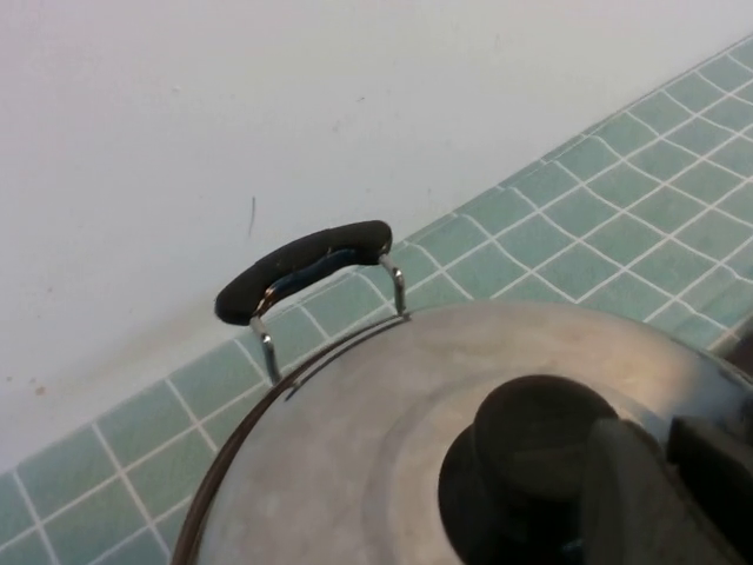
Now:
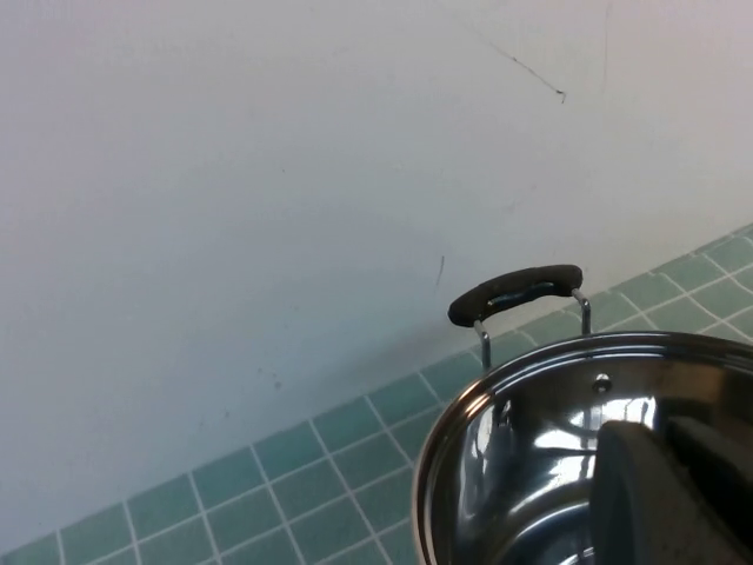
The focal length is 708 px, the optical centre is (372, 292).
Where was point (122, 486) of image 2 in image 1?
out of view
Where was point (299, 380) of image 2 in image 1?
[78, 375]
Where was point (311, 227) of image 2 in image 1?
[50, 180]
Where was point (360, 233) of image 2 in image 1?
[129, 180]
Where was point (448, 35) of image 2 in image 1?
out of view
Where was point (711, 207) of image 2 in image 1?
[562, 107]
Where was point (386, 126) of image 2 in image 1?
[139, 27]
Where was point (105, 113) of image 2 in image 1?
out of view
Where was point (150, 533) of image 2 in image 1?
out of view
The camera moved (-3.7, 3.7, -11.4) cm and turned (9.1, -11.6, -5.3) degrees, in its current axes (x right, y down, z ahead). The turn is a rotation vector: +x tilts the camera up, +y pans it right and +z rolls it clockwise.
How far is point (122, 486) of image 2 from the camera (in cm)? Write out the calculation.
Match in image 1: out of view, so can't triangulate
Estimated depth ≈ 54.2 cm
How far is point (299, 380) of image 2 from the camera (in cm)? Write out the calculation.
Match in image 1: (78, 375)
Lens distortion: small
Without the rotation = (78, 375) rotated by (-9.1, 11.6, 5.3) degrees = (218, 463)
Shift in y = 463 - 380 = 83 px
Pixels from centre = 463 - 292 = 171 px
Depth = (focal length * move down - pixels from centre * move ahead) / shift = (708 * 3.7 - 171 * (-11.4)) / 83 = (2619.6 - (-1949.4)) / 83 = 4569 / 83 = 55.0 cm
